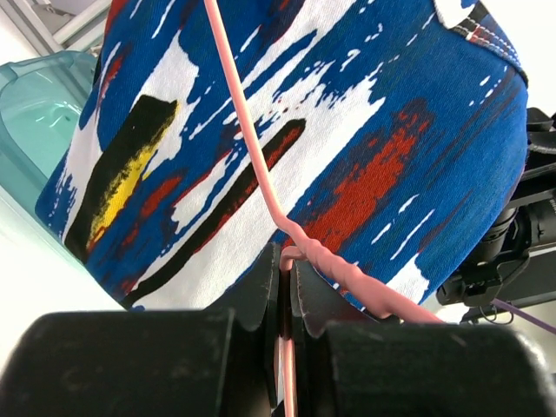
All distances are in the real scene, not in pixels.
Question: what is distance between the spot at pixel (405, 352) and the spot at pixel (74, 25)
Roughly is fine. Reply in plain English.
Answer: The real-world distance between the spot at pixel (405, 352) and the spot at pixel (74, 25) is approximately 61 centimetres.

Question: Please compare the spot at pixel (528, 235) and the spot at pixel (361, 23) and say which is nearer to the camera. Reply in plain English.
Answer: In this photo, of the spot at pixel (528, 235) and the spot at pixel (361, 23), the one closer to the camera is the spot at pixel (361, 23).

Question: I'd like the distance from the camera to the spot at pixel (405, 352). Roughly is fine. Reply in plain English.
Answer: From where the picture was taken, the spot at pixel (405, 352) is about 3 centimetres away.

